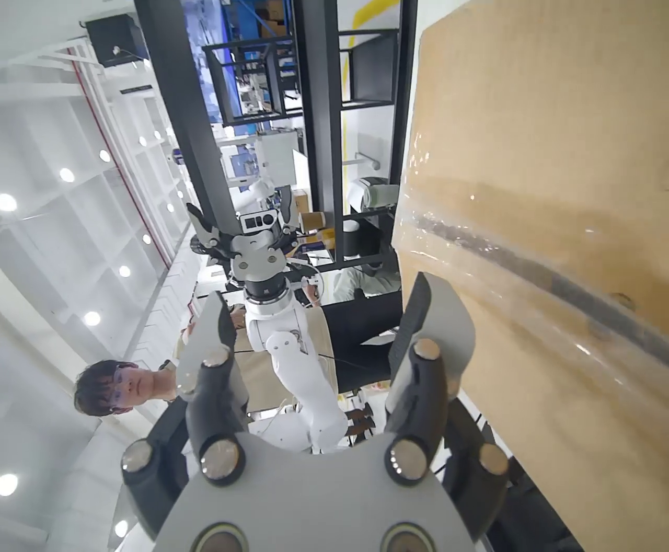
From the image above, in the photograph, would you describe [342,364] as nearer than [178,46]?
No

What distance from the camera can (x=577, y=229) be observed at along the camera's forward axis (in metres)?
0.095

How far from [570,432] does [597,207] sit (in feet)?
0.343

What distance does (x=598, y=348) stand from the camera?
0.096 m

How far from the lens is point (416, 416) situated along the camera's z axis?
0.066m

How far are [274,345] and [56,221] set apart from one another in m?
4.444

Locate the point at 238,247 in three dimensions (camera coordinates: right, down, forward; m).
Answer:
(-0.126, -0.035, 0.334)

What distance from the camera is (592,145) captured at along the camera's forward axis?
83mm

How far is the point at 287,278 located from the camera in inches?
15.42

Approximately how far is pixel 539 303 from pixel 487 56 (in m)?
0.123

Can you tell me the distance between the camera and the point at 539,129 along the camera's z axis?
0.326 feet

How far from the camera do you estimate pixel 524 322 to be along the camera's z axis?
12.9 centimetres

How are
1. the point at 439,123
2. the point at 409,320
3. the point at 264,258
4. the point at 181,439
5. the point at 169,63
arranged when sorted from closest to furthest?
the point at 181,439 < the point at 409,320 < the point at 439,123 < the point at 264,258 < the point at 169,63

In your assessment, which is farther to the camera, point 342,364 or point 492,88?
point 342,364

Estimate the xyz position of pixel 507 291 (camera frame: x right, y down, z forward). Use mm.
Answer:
(94, 9, 135)

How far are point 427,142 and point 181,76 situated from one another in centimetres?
61.5

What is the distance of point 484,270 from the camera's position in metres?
0.148

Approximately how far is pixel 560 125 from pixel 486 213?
5.2cm

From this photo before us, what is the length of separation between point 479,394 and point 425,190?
0.153 m

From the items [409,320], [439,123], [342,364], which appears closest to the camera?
[409,320]

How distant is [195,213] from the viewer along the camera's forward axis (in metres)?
0.294

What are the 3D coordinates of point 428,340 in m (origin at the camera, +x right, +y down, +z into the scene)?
(0.030, 0.021, 0.081)

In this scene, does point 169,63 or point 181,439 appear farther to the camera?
point 169,63
